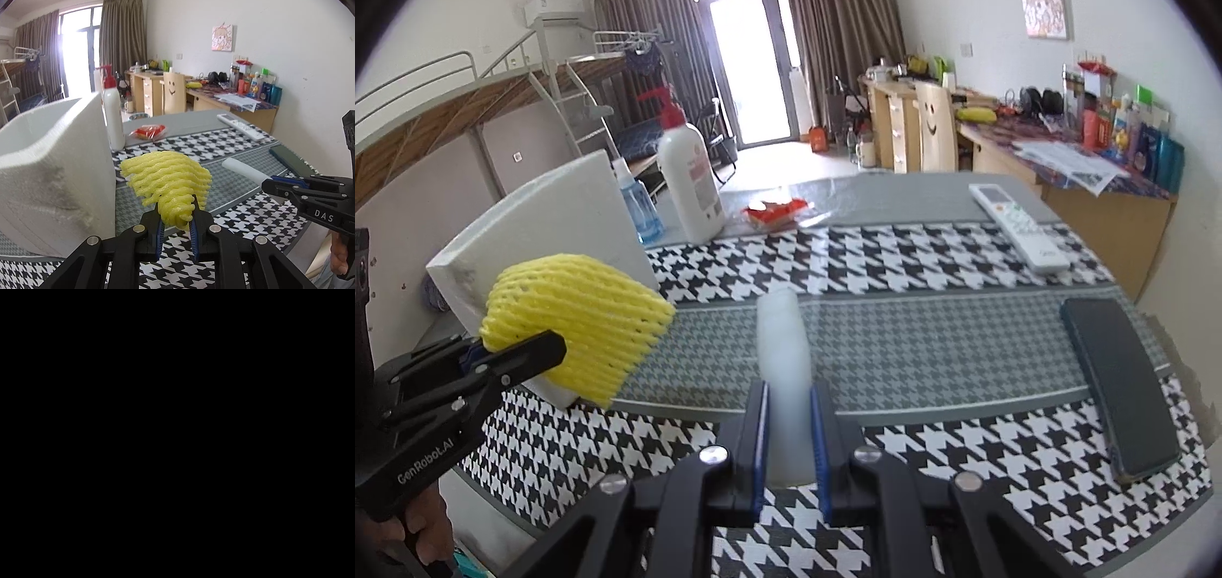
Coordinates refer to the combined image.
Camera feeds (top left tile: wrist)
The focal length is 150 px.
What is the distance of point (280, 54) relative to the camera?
0.809 metres

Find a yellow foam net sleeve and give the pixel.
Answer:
[167, 178]

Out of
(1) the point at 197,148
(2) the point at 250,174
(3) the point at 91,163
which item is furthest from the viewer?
(1) the point at 197,148

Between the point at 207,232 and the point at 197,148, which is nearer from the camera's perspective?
the point at 207,232

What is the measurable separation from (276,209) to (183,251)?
0.588 ft

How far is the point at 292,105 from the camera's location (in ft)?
2.823

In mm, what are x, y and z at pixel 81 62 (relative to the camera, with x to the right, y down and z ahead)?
(-2263, -2039, 2727)

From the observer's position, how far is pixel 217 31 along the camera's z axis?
1.260 meters

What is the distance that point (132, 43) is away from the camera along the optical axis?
2.965 m

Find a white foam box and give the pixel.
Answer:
(44, 165)

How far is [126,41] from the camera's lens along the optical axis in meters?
2.889

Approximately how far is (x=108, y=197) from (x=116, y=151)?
17.8cm

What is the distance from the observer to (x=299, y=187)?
0.392ft

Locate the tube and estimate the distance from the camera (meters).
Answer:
(243, 169), 0.197 meters

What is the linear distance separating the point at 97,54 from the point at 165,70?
6.428 feet

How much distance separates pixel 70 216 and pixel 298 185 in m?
0.226

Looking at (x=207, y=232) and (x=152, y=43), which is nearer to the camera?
(x=207, y=232)

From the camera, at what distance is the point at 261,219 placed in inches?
7.87

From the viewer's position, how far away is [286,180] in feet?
0.511

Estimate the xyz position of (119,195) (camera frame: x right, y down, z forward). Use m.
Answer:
(-0.098, 0.085, 0.236)
